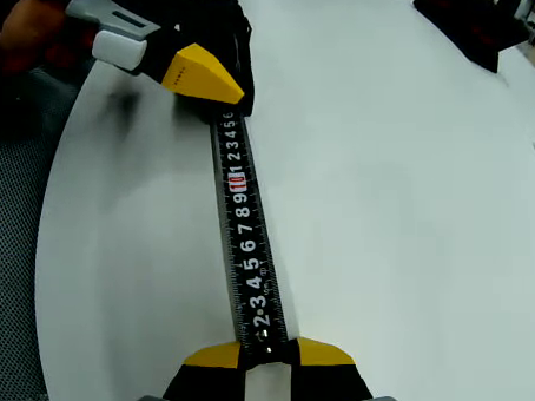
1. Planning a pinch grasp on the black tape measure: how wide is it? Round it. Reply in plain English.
Close to 2 cm.
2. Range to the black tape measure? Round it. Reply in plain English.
12 cm.
